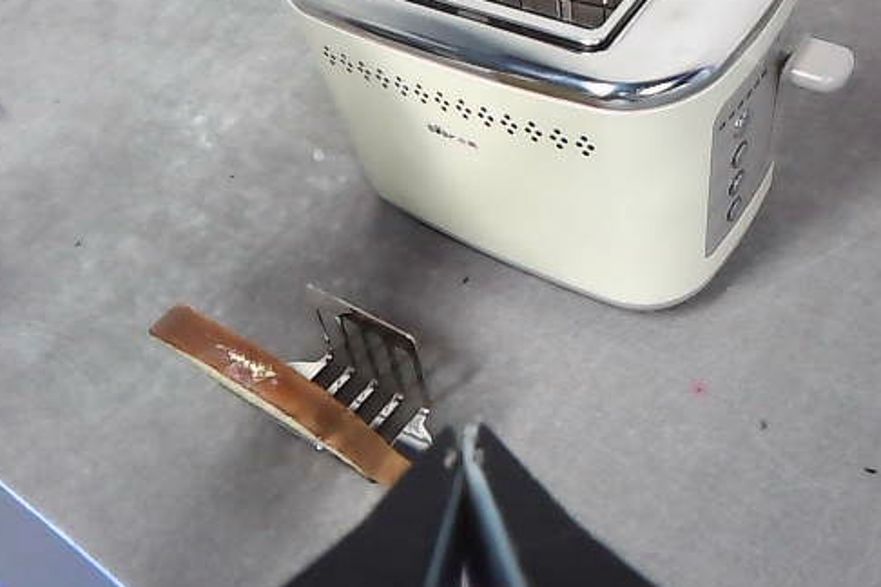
the toaster approach-axis distance ahead of gripper	27 centimeters
the toaster horizontal side vs hand	right
